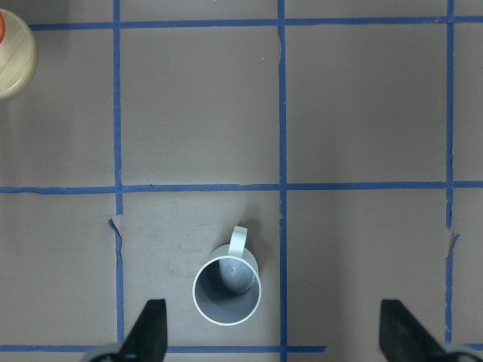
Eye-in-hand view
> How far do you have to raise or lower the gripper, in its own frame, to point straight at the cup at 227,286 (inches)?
You'd move 5.3 in down.
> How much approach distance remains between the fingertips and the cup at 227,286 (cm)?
Close to 34.3 cm.
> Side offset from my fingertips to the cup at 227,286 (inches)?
Best guess: 1.5 in to the left.
